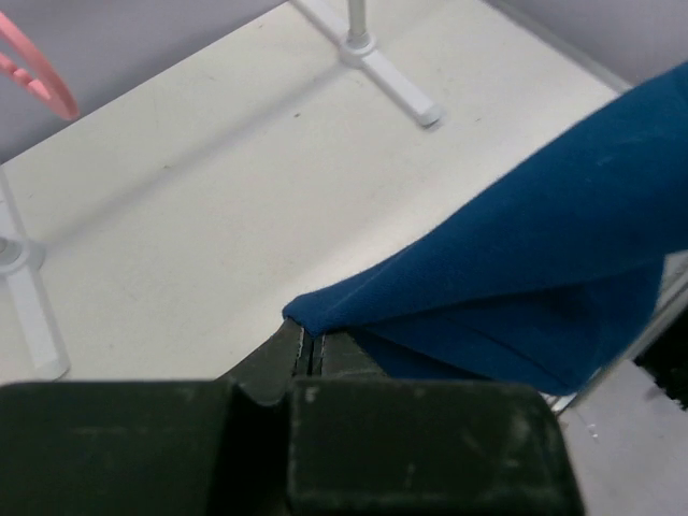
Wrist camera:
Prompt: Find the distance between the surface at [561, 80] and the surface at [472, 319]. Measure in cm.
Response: The vector from the surface at [561, 80] to the surface at [472, 319] has a length of 65.2 cm.

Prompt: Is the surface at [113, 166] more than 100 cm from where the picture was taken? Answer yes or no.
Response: No

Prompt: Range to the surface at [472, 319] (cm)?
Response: Looking through the camera, the surface at [472, 319] is about 14.2 cm away.

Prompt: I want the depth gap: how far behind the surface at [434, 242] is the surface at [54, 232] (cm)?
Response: The depth of the surface at [54, 232] exceeds that of the surface at [434, 242] by 44.9 cm.

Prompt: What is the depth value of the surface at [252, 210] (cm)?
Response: Looking through the camera, the surface at [252, 210] is about 57.7 cm away.

